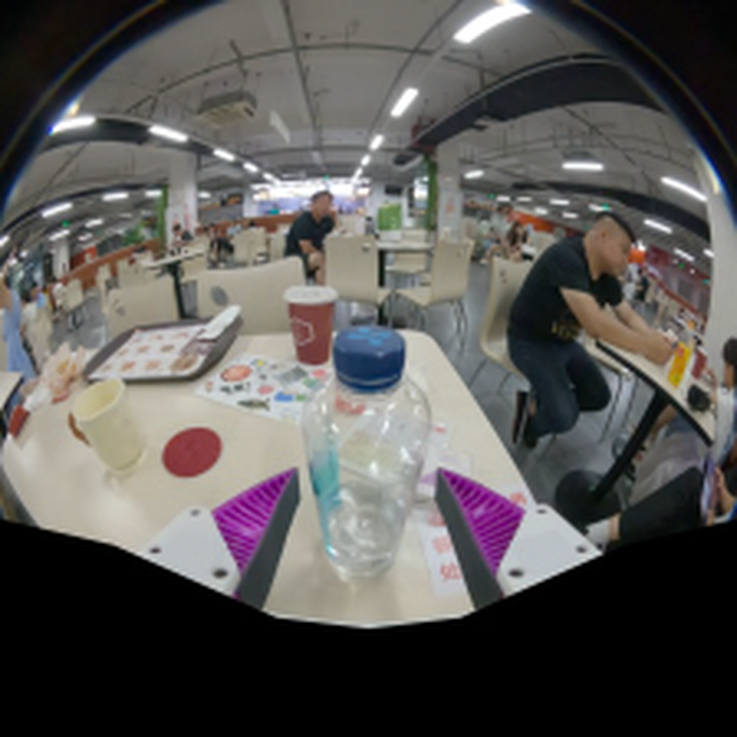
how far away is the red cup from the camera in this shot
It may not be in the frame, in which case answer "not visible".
1.5 feet
